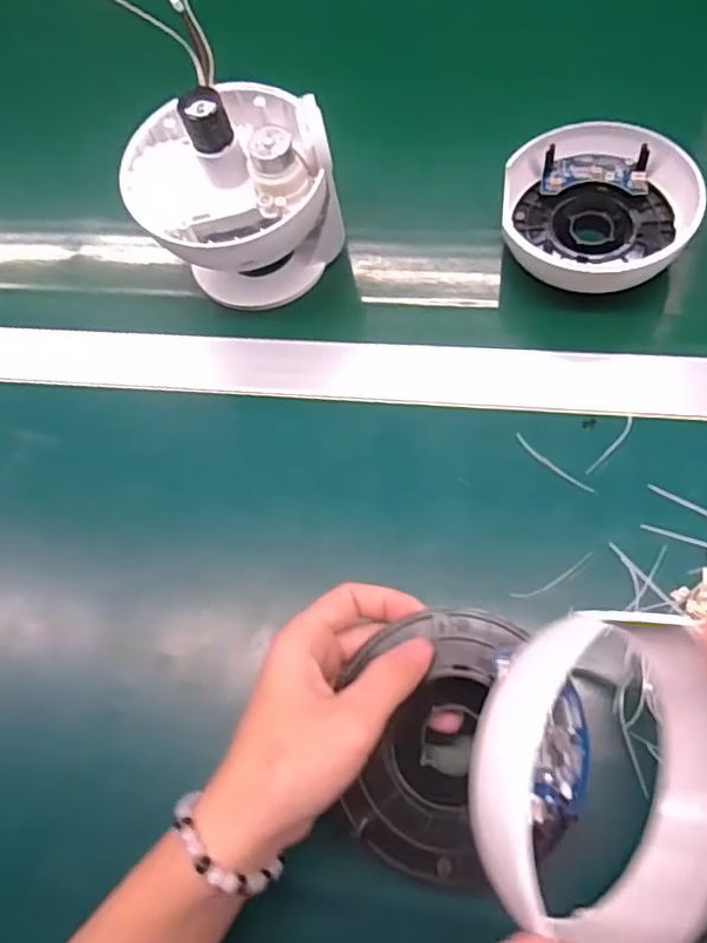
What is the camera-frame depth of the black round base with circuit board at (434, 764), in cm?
26.4
